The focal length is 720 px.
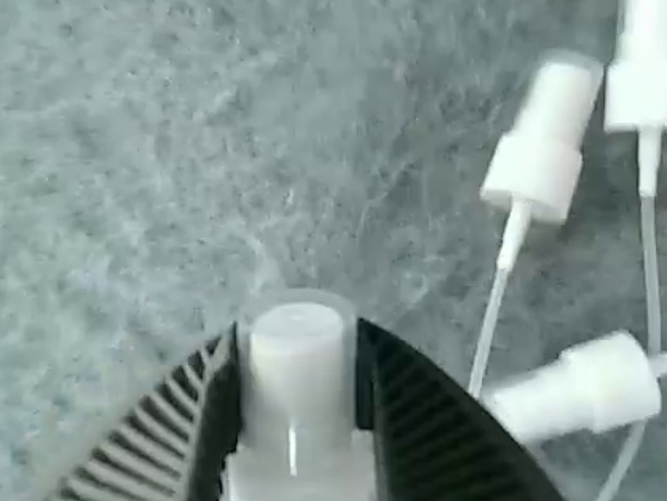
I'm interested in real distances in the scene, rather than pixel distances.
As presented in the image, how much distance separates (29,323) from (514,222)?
142mm

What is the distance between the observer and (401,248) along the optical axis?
206 millimetres

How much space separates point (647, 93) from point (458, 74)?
52 millimetres

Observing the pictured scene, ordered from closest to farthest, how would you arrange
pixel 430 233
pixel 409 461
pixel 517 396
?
1. pixel 409 461
2. pixel 517 396
3. pixel 430 233

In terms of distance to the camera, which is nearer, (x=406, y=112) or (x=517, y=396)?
(x=517, y=396)

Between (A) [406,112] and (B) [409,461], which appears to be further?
(A) [406,112]

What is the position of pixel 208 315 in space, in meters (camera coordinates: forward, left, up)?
(0.209, 0.036, -0.019)

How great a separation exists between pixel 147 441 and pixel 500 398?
110 mm

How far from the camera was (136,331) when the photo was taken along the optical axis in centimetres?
21.0

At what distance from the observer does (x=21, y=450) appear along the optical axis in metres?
0.210

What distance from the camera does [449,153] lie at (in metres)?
0.208

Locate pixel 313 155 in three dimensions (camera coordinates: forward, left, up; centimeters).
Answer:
(21.1, 0.6, 2.8)

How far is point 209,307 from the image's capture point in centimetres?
20.9

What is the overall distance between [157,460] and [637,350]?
13.0 cm

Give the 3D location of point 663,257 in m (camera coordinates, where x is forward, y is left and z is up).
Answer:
(0.201, -0.092, -0.002)

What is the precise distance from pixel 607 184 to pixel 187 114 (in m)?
0.123

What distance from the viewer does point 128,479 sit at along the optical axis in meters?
0.094

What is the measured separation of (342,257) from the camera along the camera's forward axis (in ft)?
0.681

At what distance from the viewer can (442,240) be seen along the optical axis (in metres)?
0.206

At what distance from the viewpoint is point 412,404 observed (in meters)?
0.113

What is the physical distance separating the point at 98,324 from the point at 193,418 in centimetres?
11.5

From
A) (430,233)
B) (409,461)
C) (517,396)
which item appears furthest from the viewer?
(430,233)
